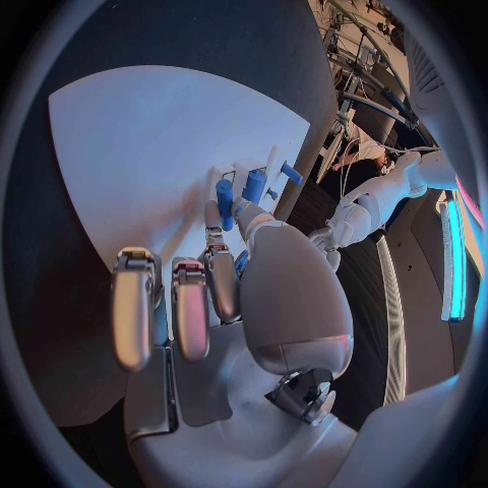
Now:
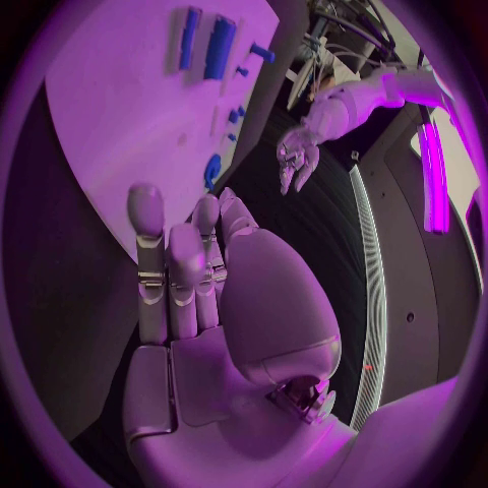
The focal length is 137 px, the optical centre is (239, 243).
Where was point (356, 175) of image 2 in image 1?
[383, 246]
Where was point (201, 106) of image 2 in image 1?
[234, 229]
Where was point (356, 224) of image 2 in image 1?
[381, 300]
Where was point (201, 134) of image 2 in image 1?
[233, 246]
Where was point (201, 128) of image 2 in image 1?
[233, 243]
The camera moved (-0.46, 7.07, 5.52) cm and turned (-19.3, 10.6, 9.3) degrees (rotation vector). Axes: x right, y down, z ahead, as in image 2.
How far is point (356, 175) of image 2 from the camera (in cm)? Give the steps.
In image 1: (383, 246)
Lens distortion: too large to triangulate
Depth ≈ 216.1 cm
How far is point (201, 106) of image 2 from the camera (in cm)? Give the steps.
In image 1: (234, 229)
Lens distortion: too large to triangulate
Depth ≈ 15.8 cm
